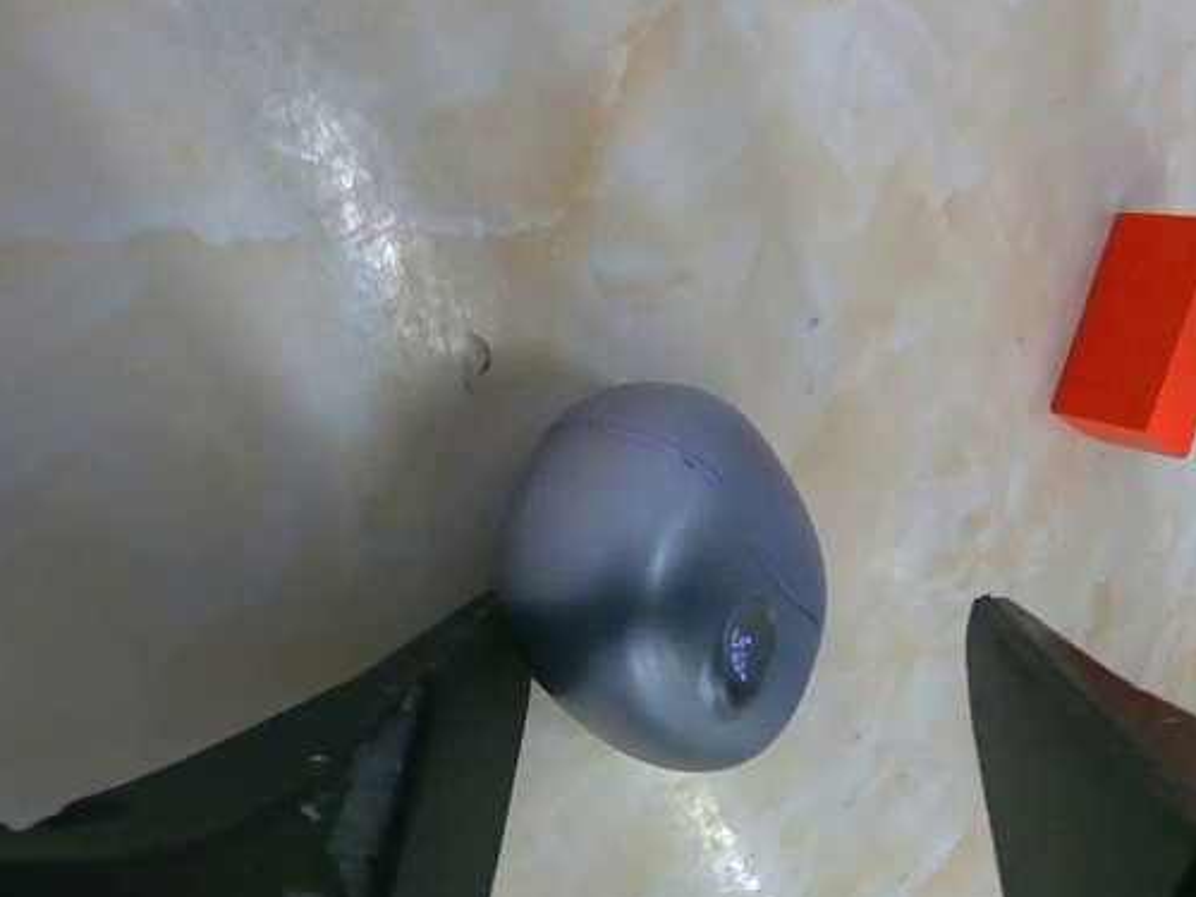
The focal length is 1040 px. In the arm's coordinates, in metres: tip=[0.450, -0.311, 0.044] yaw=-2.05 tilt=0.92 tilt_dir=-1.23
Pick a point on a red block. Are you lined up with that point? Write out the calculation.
Red block: at (1168, 285)
Where the gripper would land if lowered straight down: (739, 624)
Gap right in the image ≈ 0.135 m
Gap up in the image ≈ 0.042 m
Image right, in the arm's axes = (cos(yaw), sin(yaw)) = (cos(-2.05), sin(-2.05)) = (-0.461, -0.887)
Image up, in the arm's axes = (-sin(yaw), cos(yaw)) = (0.887, -0.461)
Move = gap right × image right + gap up × image up = 0.135 × (-0.461, -0.887) + 0.042 × (0.887, -0.461) = (-0.025, -0.139) m
New position = tip + move = (0.450, -0.311) + (-0.025, -0.139) = (0.425, -0.450) m
Distance to move = √((-0.025)² + (-0.139)²) = 0.141 m
Lined up (within 0.02 m)? 0.141 ≥ 0.02, so no
